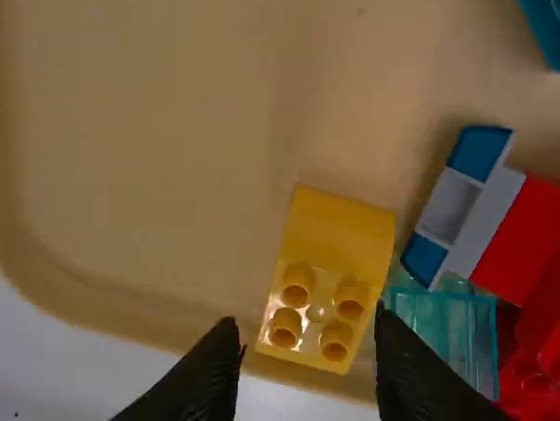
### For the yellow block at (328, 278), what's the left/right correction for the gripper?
6 mm right

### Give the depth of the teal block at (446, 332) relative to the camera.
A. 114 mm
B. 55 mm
A

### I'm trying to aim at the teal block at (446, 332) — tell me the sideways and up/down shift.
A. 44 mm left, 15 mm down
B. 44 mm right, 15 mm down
B

